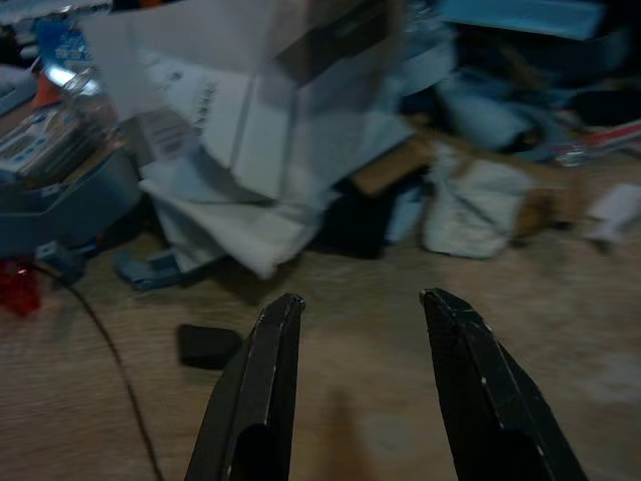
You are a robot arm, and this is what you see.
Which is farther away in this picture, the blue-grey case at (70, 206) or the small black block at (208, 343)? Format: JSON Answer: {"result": "blue-grey case"}
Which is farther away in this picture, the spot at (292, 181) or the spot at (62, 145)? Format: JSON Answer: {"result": "spot at (62, 145)"}
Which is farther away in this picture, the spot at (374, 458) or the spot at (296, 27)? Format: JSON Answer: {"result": "spot at (296, 27)"}
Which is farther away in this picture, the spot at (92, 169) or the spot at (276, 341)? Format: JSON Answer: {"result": "spot at (92, 169)"}
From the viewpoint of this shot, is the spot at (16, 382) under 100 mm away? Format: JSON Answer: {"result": false}
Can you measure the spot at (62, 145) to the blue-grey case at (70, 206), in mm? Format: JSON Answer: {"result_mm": 112}
